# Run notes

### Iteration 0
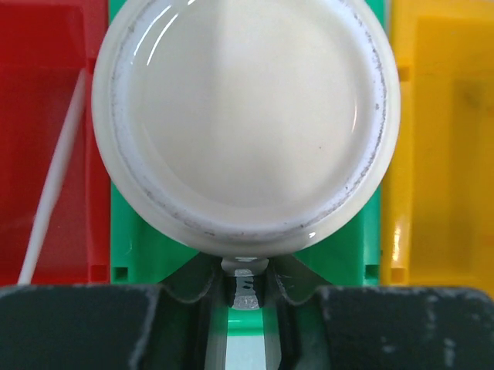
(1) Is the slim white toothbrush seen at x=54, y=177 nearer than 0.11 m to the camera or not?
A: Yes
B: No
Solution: B
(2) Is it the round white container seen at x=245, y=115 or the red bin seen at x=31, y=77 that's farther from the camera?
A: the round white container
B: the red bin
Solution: B
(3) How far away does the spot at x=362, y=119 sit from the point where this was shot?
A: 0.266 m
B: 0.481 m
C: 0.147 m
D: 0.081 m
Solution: D

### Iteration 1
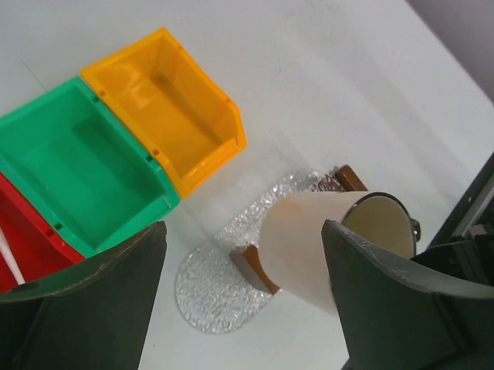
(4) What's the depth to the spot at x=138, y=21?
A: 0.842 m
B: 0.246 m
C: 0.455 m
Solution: C
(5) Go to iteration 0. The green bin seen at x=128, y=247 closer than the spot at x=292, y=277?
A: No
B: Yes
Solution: A

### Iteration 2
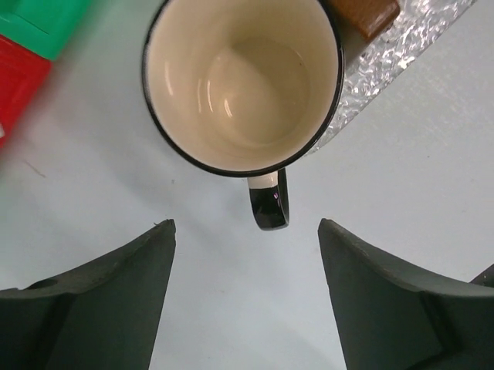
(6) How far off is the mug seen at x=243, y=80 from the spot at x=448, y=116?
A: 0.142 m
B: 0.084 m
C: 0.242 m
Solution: A

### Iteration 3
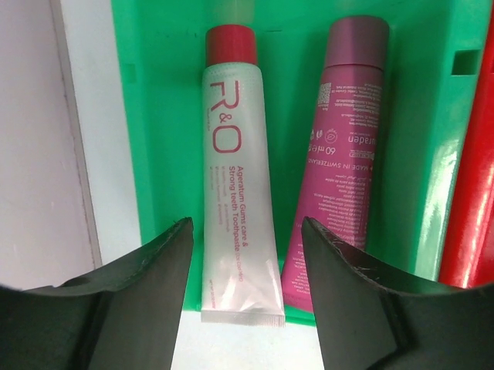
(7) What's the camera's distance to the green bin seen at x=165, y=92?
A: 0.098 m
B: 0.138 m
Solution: B

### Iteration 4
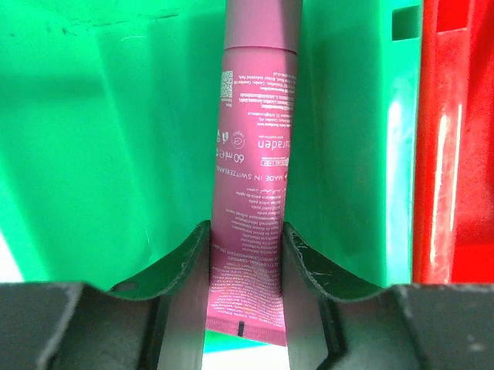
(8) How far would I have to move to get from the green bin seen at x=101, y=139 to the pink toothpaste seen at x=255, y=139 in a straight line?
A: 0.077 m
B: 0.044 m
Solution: A
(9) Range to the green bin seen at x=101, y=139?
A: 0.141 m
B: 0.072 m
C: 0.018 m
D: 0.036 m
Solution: A
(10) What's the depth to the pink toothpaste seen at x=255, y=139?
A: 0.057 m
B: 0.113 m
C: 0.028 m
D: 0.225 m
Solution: B
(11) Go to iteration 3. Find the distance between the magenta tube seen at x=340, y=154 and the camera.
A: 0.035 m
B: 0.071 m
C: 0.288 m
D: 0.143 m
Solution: D

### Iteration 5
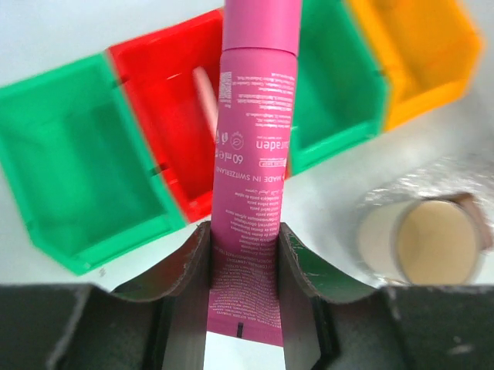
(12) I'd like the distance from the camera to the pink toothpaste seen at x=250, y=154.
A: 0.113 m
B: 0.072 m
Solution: A
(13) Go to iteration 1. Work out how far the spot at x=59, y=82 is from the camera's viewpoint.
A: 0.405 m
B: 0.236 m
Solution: A
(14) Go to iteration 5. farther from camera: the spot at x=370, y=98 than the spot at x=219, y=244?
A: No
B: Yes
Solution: B
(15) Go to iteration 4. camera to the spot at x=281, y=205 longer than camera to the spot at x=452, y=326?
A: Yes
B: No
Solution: A
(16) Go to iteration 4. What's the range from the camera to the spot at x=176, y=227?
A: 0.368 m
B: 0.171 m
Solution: B
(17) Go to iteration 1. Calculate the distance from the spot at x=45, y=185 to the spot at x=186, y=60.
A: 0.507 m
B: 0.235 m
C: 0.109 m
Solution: B
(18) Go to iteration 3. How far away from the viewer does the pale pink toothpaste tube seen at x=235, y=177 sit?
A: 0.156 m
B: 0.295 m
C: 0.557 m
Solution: A
